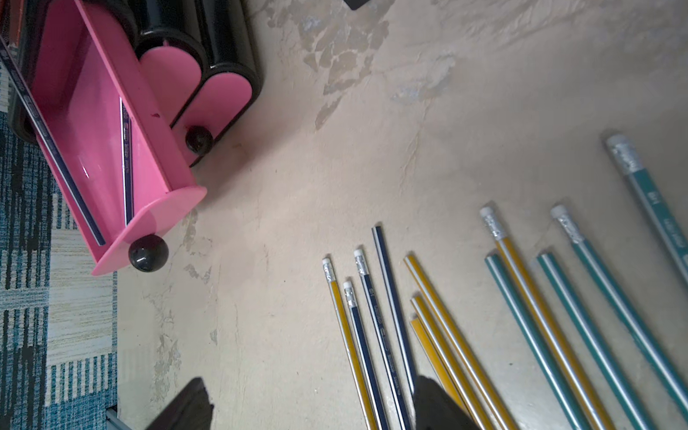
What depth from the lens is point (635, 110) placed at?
160mm

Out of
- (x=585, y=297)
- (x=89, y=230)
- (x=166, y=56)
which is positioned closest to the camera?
(x=585, y=297)

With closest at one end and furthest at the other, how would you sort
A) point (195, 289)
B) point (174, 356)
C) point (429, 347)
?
point (429, 347) → point (195, 289) → point (174, 356)

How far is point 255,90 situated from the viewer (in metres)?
0.316

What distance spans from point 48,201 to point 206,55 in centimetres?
56.8

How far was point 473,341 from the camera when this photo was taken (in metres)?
0.188

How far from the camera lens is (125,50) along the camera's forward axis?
0.670 ft

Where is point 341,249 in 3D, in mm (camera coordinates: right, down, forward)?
(-3, 28, 248)

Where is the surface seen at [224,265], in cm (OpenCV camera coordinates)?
(-14.7, 5.8, 34.5)

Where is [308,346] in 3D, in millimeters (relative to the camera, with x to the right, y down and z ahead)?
(-33, 112, 260)

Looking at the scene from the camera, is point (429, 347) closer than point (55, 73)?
Yes

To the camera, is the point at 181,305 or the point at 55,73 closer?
the point at 55,73

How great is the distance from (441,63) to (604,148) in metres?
0.104

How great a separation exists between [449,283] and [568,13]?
15.3cm

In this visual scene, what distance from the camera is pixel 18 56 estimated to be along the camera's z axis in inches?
7.99

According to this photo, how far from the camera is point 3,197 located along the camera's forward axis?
0.489 m

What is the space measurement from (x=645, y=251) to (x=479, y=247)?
68 millimetres

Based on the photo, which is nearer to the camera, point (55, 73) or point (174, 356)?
point (55, 73)

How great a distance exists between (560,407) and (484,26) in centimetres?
20.9

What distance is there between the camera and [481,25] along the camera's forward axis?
20.3 centimetres

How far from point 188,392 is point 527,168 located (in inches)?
7.63

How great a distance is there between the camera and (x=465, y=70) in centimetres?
20.5

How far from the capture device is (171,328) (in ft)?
1.356
